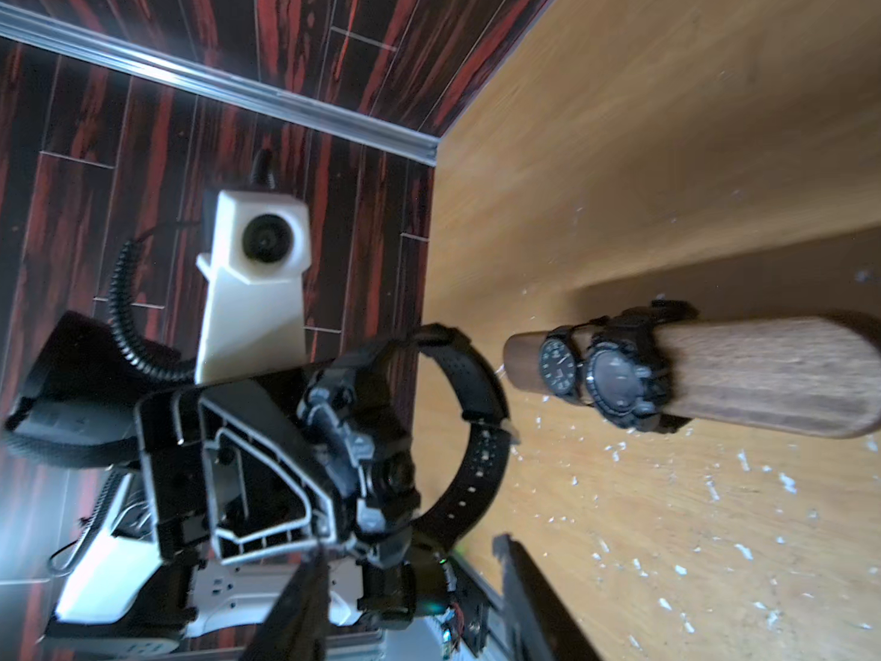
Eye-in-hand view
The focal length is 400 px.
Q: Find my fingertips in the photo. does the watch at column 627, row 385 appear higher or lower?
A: higher
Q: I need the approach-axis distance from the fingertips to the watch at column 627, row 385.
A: ~133 mm
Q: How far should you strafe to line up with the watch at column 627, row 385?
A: 126 mm to the right
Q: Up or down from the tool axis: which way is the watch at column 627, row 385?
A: down
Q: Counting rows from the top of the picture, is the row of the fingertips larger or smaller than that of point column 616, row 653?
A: smaller
